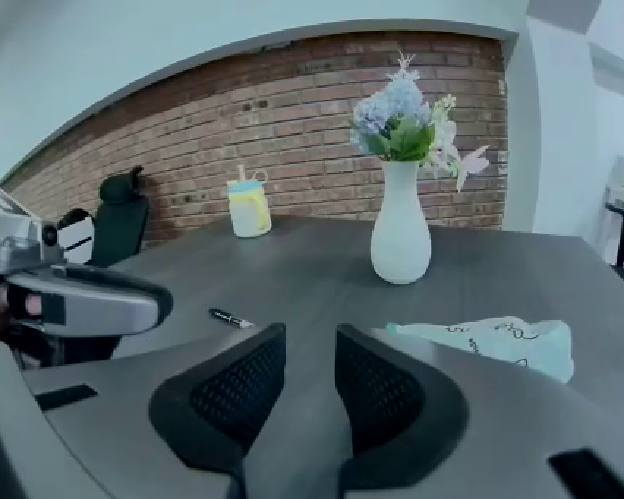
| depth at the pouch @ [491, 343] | 160 mm |
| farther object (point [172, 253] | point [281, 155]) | Point [281, 155] |
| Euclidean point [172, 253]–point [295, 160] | 578 mm |
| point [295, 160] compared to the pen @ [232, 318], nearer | The pen @ [232, 318] |
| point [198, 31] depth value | 532 mm |
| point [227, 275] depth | 461 mm |
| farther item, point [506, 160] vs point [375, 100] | Point [506, 160] |
